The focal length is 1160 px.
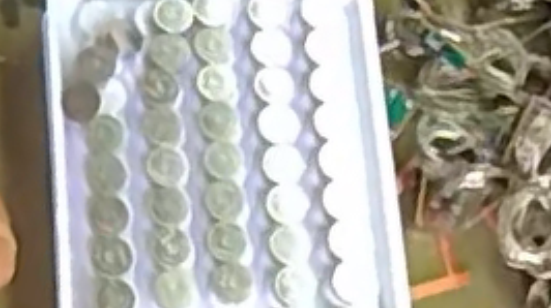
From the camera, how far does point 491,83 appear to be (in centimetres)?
36.4

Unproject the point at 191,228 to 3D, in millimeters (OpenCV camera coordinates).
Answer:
(-23, 20, 311)

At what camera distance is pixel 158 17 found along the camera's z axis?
329mm

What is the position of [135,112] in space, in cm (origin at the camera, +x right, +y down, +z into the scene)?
(-3.9, -1.2, 32.5)

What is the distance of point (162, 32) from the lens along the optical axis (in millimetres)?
328

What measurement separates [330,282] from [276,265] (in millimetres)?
15

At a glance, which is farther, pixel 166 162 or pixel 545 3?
pixel 545 3

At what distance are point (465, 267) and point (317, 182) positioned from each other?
0.059m

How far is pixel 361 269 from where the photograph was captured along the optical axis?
317 millimetres

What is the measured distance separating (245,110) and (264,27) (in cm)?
2.6

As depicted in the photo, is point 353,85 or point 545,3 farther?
point 545,3

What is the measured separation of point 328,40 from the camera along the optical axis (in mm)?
337

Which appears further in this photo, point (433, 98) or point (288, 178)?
point (433, 98)

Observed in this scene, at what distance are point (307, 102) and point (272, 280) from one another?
5.3 centimetres

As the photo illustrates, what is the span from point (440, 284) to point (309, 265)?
5.1 cm

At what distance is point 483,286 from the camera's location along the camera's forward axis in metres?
0.350

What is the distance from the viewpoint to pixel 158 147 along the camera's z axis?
1.033 ft

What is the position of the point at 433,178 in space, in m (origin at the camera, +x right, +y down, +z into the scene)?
(0.047, 0.007, 0.350)

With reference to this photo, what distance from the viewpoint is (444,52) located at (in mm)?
359

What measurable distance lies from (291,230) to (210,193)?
2.4 cm

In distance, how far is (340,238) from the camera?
31.7 cm
